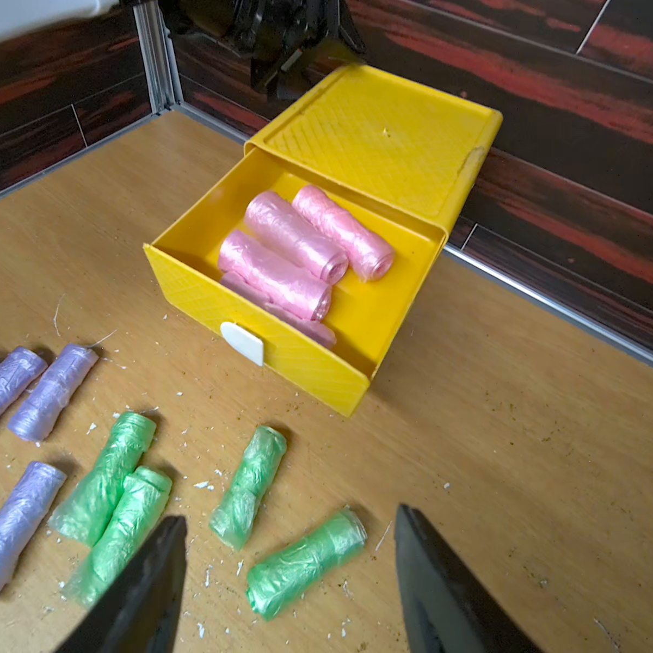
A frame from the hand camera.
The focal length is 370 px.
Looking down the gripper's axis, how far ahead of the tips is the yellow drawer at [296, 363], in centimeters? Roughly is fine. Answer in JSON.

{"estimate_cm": 16}

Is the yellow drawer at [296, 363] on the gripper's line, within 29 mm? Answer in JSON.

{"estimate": false}

